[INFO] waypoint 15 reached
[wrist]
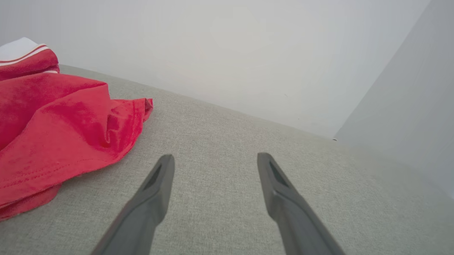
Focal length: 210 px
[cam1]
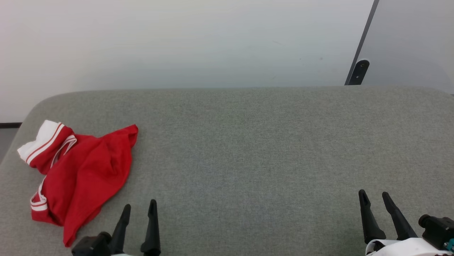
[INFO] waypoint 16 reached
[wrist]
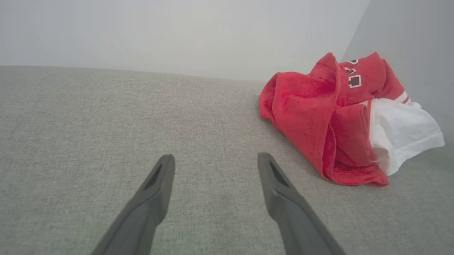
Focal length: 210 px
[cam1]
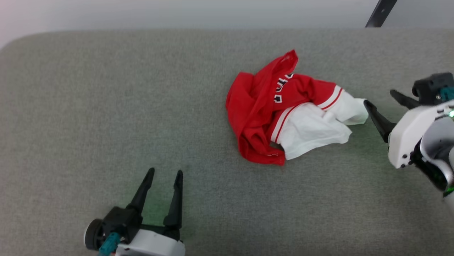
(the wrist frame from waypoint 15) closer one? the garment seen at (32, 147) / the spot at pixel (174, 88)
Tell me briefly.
The garment seen at (32, 147) is in front.
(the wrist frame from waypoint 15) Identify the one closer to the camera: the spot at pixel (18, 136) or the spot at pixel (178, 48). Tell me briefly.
Closer: the spot at pixel (18, 136)
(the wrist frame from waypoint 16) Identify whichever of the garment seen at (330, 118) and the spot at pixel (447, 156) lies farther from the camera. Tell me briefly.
The spot at pixel (447, 156), by depth.
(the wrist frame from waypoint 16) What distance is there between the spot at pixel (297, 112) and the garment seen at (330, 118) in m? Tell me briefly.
Somewhere around 0.036 meters.
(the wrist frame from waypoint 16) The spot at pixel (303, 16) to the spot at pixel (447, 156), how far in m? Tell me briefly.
approx 0.453 meters
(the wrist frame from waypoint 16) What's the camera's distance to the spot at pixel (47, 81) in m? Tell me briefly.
0.283 meters or so.
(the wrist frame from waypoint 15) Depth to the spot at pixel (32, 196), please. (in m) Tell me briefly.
About 0.171 meters.
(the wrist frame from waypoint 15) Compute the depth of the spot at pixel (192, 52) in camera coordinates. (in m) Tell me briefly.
About 0.592 meters.
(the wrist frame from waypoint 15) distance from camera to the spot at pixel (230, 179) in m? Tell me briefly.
Its depth is about 0.281 meters.
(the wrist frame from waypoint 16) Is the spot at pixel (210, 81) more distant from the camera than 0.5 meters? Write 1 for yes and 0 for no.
0
